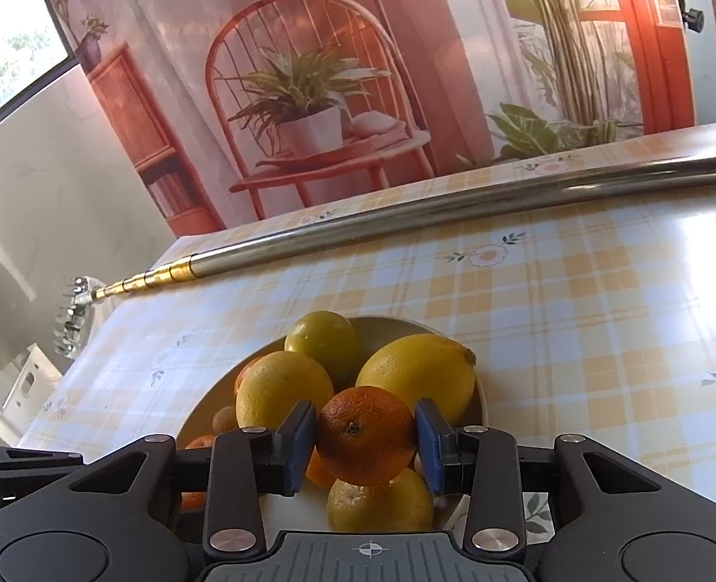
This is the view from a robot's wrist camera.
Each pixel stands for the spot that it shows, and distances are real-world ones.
1. What is the direct line distance between the point at 393,111 and the point at 179,319?
~536 mm
2. Give me the depth of the point at 74,194.
~1161 mm
3. Let me check the distance from the point at 644,280 to the point at 183,97.
~923 mm
4. Looking at this photo, is the point at 179,319 farther from the camera than the point at 393,111? Write 1 for yes and 0 for no.
0
